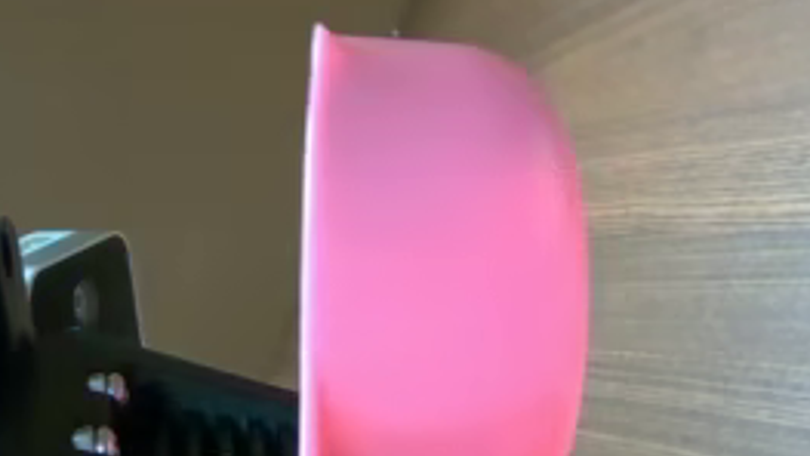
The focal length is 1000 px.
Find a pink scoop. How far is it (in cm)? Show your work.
Position in the image: (441, 186)
Edge pixels: (302, 291), (585, 299)
Apparent span = √((585 − 302)² + (299 − 291)²) = 283 px
Physical span ≈ 3.2 cm
Distance from the camera = focal length × physical span ÷ apparent span = 1000 × 3.2 ÷ 283 = 11.3 cm
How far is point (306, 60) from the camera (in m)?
0.858
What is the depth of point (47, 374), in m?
0.152
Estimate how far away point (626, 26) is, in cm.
51.4
